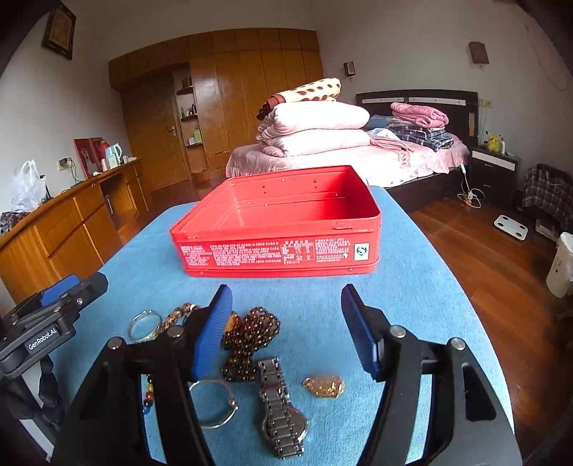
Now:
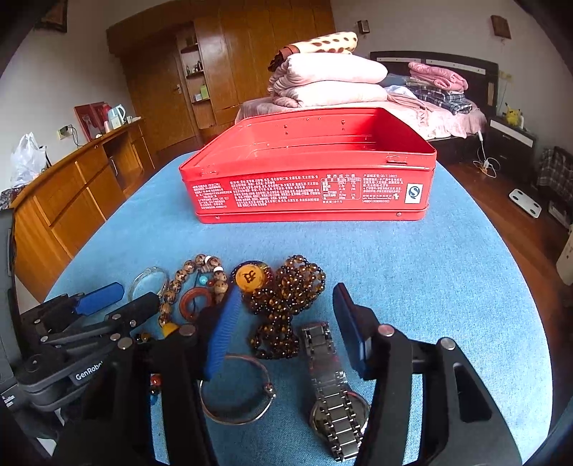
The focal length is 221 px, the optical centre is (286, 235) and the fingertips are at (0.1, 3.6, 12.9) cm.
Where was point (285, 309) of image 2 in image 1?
[246, 347]
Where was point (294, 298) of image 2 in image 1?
[254, 339]
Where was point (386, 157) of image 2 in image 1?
[333, 225]
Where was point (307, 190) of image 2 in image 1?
[270, 253]
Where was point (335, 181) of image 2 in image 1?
[292, 246]
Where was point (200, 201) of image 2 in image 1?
[186, 258]
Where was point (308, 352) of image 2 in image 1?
[262, 378]
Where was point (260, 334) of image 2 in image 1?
[228, 364]
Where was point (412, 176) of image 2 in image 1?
[358, 238]
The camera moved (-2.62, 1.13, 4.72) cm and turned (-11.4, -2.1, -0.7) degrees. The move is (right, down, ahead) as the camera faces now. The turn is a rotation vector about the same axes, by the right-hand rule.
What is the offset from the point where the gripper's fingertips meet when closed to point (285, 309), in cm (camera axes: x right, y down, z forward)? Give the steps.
In image 1: (246, 347)
Lens distortion: too large to triangulate
Depth ≈ 12.9 cm
Right of the camera ≈ -0.1 cm
Down from the camera ≈ 4.5 cm
Offset = (right, down, depth) - fingertips = (-0.1, 4.5, 12.9) - (0.1, 3.6, 12.9) = (-0.2, 0.9, 0.0) cm
If I closed now, would that point be between the fingertips? yes
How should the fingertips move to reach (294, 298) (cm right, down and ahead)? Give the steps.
In image 1: (254, 339)
Lens distortion: too large to triangulate
Depth ≈ 13.6 cm
Right of the camera = (x - centre x) × depth / focal length = (294 - 286) × 13.6 / 221 = 0.5 cm
Down from the camera = (y - centre y) × depth / focal length = (298 - 235) × 13.6 / 221 = 3.9 cm
Offset = (right, down, depth) - fingertips = (0.5, 3.9, 13.6) - (0.1, 3.6, 12.9) = (0.4, 0.3, 0.7) cm
If I closed now, would that point be between the fingertips? maybe
